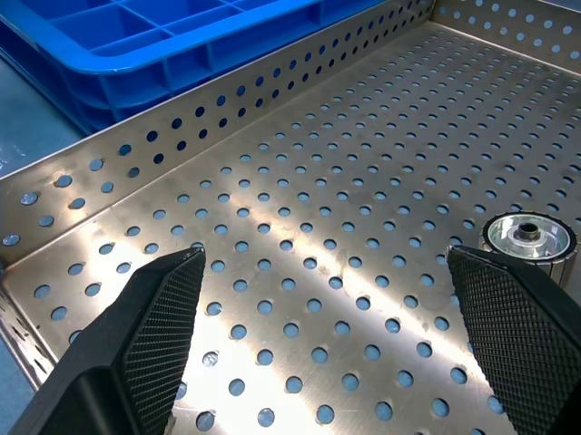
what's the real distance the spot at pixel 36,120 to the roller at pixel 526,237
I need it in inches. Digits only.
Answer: 11.8
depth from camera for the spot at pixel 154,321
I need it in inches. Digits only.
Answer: 2.7
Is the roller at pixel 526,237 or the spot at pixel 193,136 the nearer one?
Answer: roller at pixel 526,237
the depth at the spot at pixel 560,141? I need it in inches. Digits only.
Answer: 9.9
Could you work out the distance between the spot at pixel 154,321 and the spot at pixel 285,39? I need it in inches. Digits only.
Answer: 8.9
